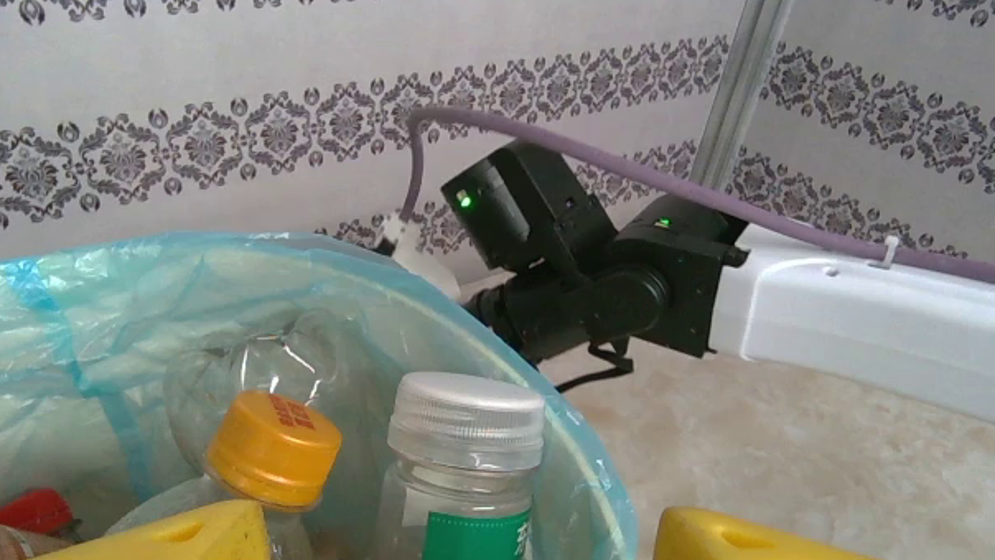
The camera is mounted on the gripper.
quick check: the bin at <60, 343> left or right of the tool tip -> Left
How far forward, along the gripper's axis, is the bin at <60, 343> from the tips of the jaws? Measure in centimetres. -> 12.9 cm
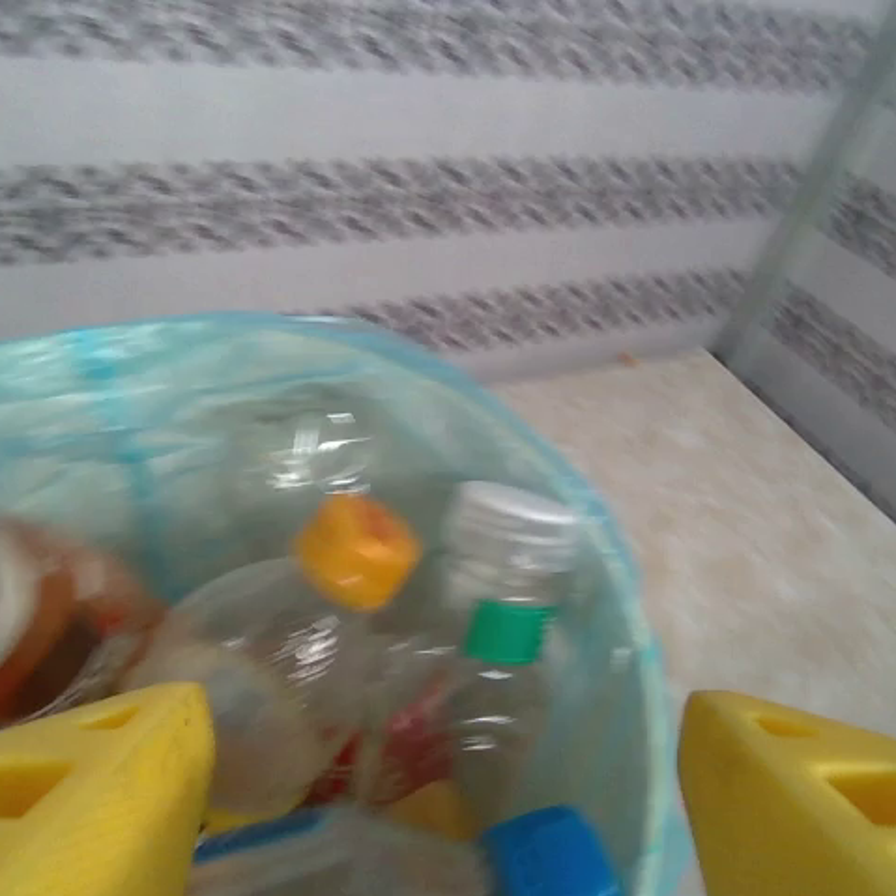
quick check: the bottle at <6, 621> left or right of the tool tip -> Left
How far forward, along the gripper's axis, is the blue cap at <547, 852> from the tips of the jaws? Measure in centimetres. -> 3.2 cm
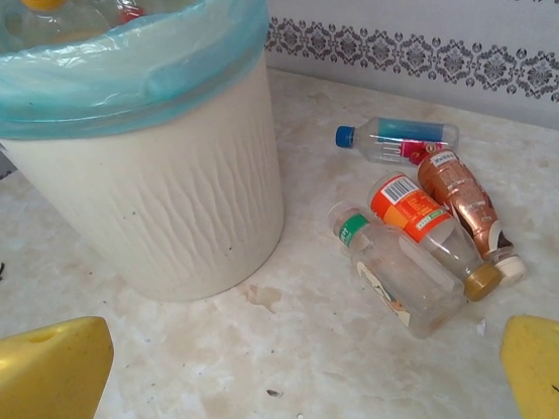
quick check: the yellow-capped bottle at <67, 8> left or right of the tool tip -> Left
How far forward, along the gripper's axis, is the yellow-capped bottle at <67, 8> from the tips of the jaws? Measure in centimetres. -> 26.0 cm
